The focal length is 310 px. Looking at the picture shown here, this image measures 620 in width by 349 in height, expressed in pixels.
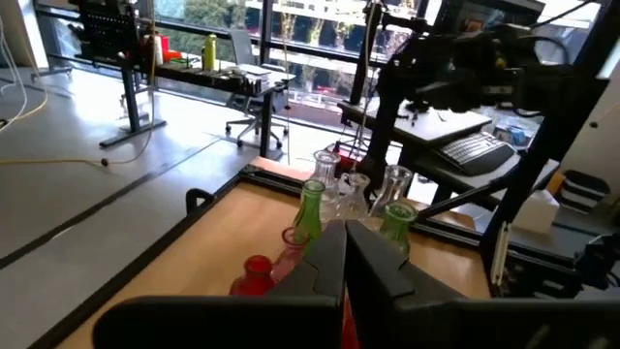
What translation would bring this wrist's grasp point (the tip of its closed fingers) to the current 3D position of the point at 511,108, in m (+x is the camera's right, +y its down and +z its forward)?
(0.278, -0.120, 0.341)

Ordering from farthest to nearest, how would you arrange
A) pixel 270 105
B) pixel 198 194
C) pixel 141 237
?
1. pixel 270 105
2. pixel 141 237
3. pixel 198 194

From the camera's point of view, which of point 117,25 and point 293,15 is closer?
point 117,25

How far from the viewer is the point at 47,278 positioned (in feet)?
5.145

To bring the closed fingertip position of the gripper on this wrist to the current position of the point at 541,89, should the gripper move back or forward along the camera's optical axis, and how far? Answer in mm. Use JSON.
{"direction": "forward", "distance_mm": 318}

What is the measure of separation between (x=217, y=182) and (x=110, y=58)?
1.164 m

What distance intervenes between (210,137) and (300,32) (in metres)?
1.511

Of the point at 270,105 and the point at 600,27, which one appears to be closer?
the point at 600,27

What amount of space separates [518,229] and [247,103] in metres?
2.654

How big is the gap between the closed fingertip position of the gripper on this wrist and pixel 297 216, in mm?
425

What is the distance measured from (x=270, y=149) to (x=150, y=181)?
3.738 ft

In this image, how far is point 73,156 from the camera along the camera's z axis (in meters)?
2.578

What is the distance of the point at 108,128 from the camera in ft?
10.166

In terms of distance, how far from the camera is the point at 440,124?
4.189 feet

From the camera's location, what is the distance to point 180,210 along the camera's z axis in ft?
7.141

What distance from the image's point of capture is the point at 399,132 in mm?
1162

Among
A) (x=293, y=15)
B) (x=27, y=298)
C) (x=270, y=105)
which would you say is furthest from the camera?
(x=293, y=15)

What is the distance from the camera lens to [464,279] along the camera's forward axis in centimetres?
74.1

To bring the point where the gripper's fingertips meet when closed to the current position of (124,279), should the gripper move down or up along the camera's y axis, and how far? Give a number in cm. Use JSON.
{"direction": "down", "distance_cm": 17.5}

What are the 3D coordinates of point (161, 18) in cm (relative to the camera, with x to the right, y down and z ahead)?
(-180.4, -188.9, 369.0)

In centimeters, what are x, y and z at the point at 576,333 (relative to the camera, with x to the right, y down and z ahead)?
(3.0, 1.8, 3.5)

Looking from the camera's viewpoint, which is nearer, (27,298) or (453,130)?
(453,130)

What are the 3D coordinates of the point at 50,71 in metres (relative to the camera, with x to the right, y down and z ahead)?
(-3.480, -1.415, 4.114)

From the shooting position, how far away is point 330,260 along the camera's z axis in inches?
2.88

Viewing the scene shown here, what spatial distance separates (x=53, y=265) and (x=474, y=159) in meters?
2.097

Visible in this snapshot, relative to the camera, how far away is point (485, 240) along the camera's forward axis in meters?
0.823

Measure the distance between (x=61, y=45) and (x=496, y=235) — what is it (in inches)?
207.54
